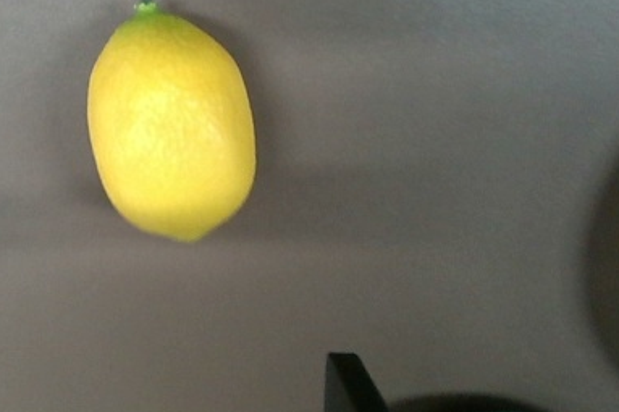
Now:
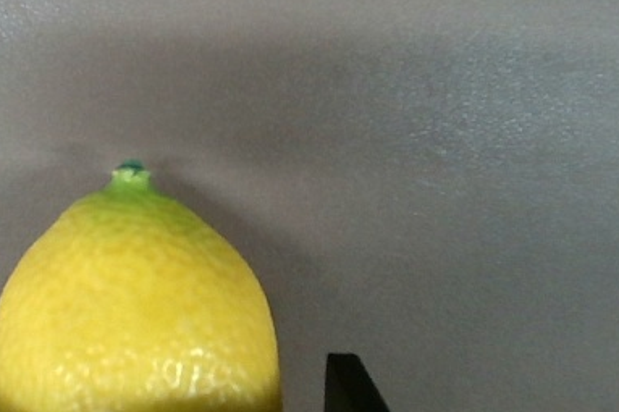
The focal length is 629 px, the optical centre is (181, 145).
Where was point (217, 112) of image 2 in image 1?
out of view
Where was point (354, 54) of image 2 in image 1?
out of view
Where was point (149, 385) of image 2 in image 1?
[175, 87]
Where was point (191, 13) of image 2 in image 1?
out of view
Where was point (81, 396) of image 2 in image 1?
[142, 98]
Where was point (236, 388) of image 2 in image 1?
[221, 89]
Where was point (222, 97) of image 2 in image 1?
out of view
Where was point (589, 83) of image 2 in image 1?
out of view
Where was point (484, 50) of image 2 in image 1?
out of view
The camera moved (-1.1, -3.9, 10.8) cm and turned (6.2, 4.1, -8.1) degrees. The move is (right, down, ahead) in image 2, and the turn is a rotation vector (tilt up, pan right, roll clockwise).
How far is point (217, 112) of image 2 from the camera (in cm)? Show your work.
Match in image 1: out of view, so can't triangulate
Estimated depth: about 15.7 cm
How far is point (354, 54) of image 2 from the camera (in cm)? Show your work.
Match in image 1: out of view, so can't triangulate
Estimated depth: about 15.7 cm
